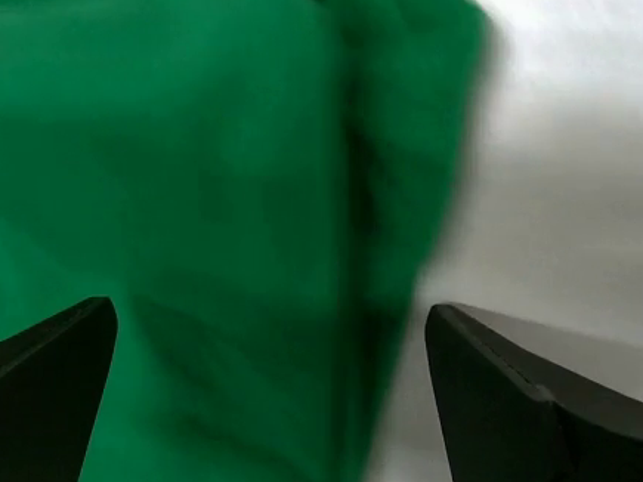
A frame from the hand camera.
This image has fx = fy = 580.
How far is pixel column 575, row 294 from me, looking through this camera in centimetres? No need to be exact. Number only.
14

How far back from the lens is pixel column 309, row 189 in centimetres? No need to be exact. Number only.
14

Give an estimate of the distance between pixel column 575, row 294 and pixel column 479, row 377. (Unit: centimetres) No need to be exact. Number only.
4

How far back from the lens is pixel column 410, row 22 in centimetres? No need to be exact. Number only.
13

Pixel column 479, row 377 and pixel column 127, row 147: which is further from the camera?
pixel column 127, row 147

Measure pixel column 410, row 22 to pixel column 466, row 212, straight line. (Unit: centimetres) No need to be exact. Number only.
5

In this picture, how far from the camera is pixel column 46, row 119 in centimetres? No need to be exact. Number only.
15

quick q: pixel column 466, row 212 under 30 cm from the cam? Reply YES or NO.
YES.

